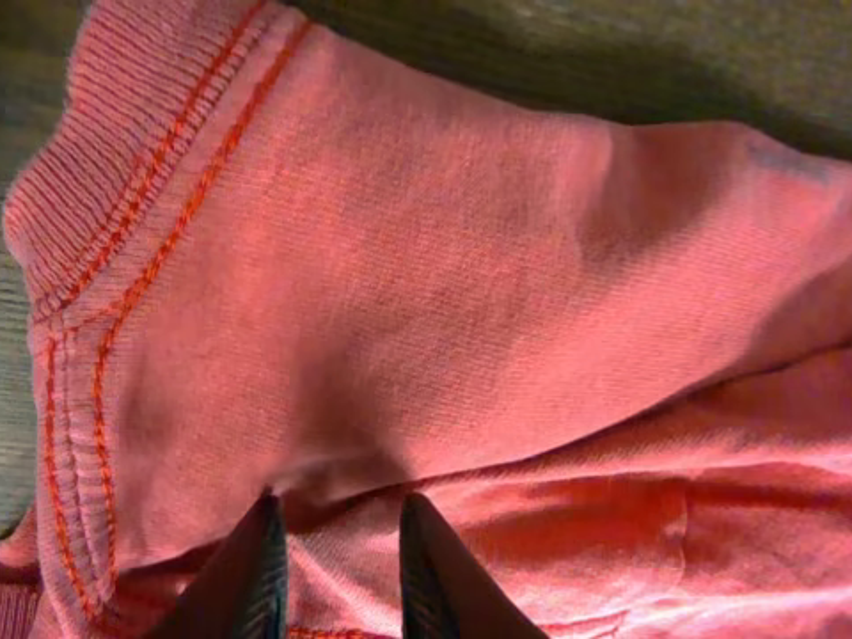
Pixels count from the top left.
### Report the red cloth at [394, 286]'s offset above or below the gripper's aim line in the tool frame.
Up: 0.032 m

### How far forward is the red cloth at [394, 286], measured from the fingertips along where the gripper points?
0.026 m

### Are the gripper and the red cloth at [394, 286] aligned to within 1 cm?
No

